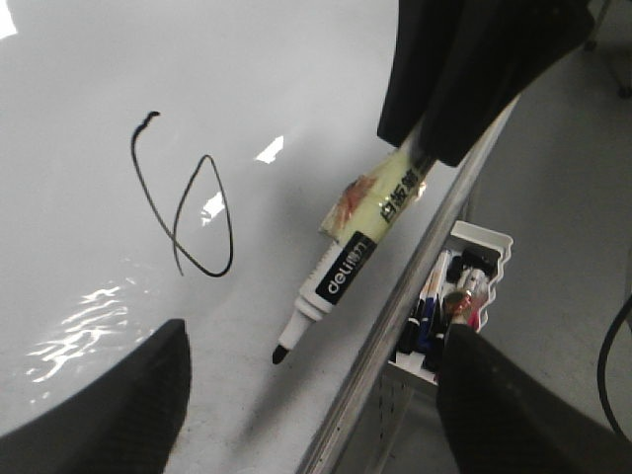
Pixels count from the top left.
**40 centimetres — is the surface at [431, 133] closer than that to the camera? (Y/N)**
Y

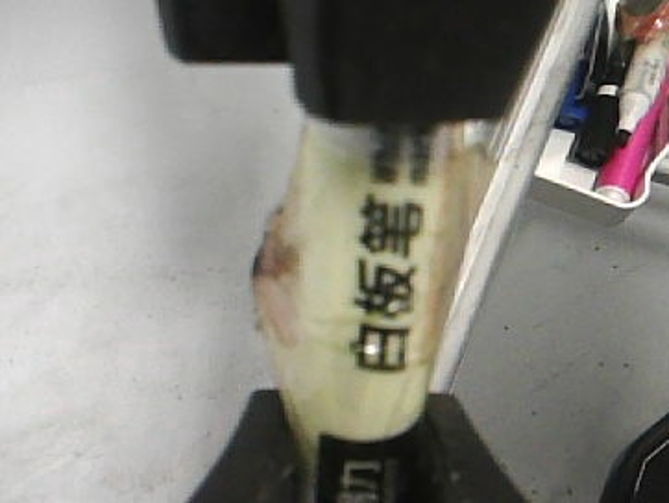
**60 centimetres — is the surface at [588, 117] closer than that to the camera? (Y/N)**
Y

